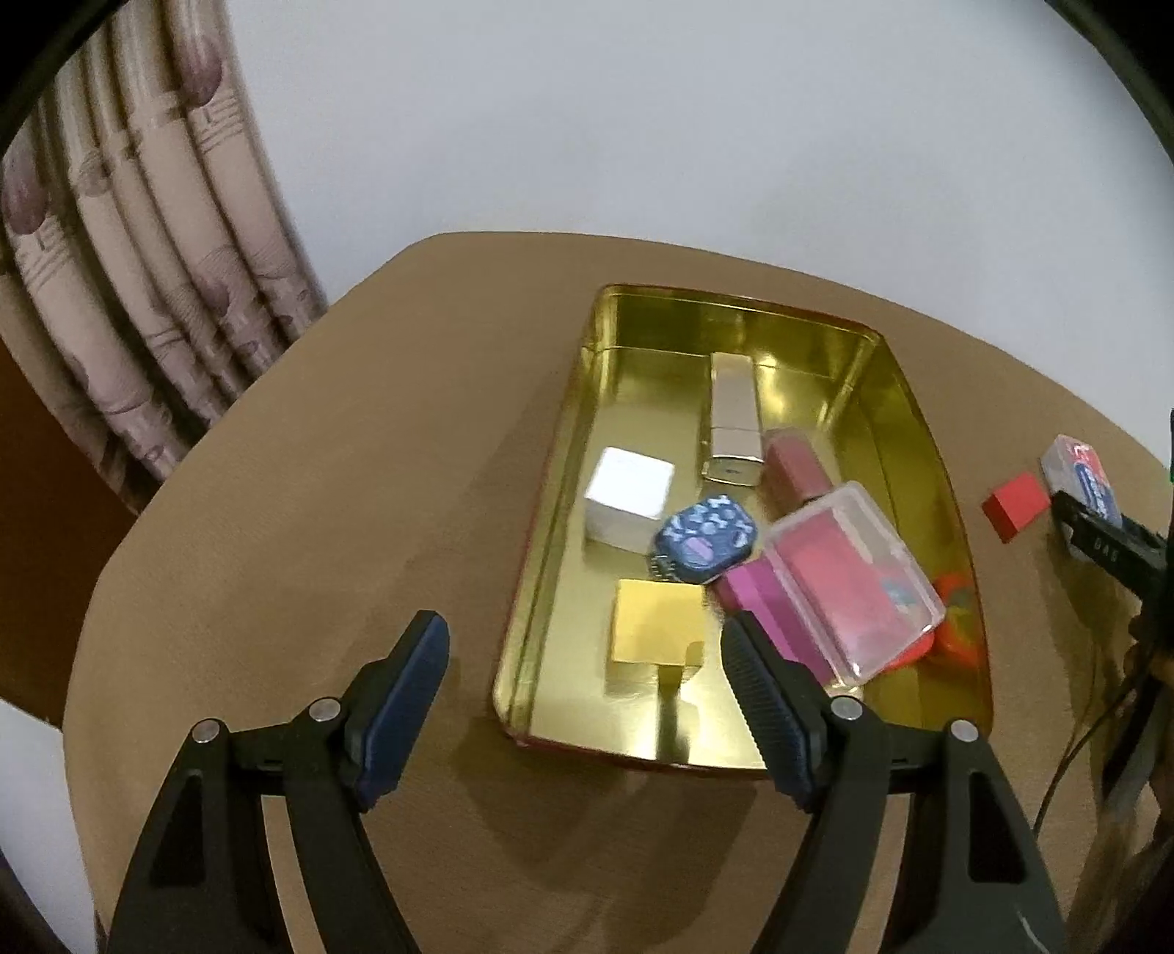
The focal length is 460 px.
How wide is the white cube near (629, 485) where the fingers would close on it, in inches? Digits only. 1.2
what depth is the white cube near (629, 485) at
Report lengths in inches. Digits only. 7.0
